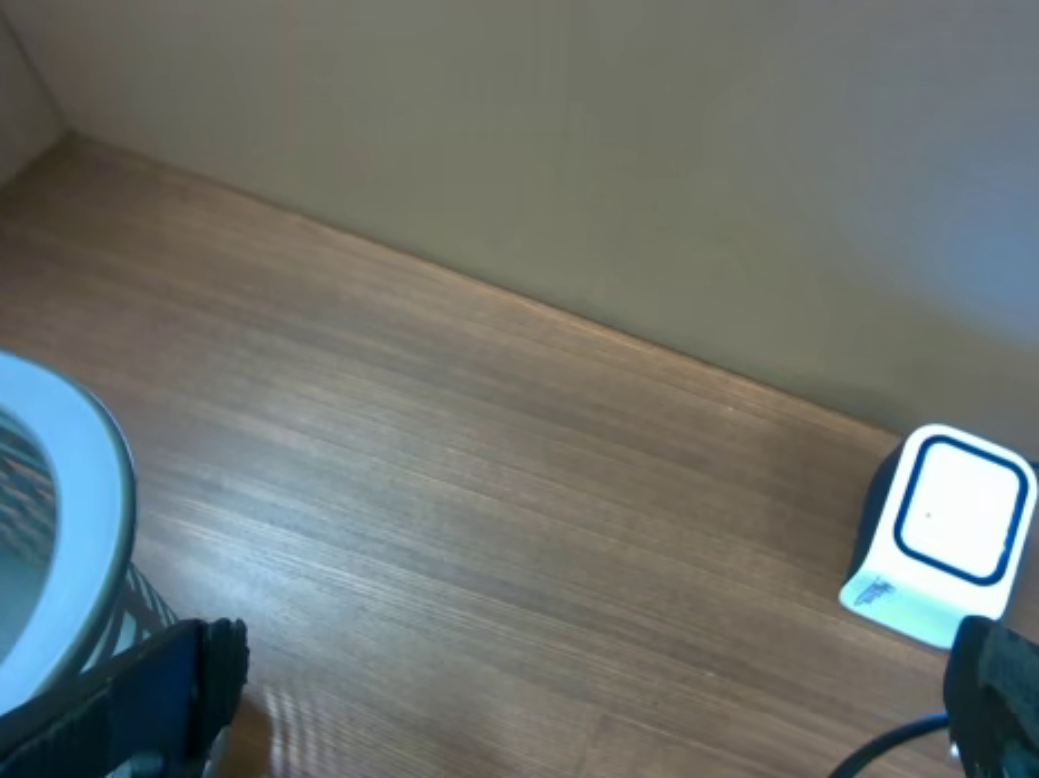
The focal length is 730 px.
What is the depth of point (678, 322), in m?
0.577
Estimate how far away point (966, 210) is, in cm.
41.7
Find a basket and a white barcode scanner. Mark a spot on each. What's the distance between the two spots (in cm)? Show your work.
Basket: pixel (14, 598), depth ~ 42.9 cm
White barcode scanner: pixel (950, 502), depth ~ 46.4 cm
Difference in the image plane ~ 58.1 cm
Depth difference = 46.4 - 42.9 = 3.5 cm
Distance = sqrt(difference in the image plane**2 + depth difference**2) = sqrt(58.1**2 + 3.5**2) = 58.2 cm
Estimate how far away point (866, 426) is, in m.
0.581
